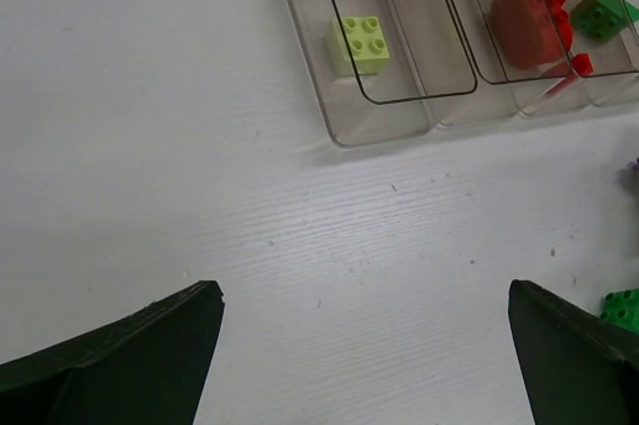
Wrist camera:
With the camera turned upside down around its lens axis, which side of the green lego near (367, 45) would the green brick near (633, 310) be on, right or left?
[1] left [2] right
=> [1]
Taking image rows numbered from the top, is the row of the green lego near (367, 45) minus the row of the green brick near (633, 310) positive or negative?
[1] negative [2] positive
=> [1]
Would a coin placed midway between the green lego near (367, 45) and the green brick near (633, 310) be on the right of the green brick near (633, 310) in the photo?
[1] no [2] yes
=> [1]
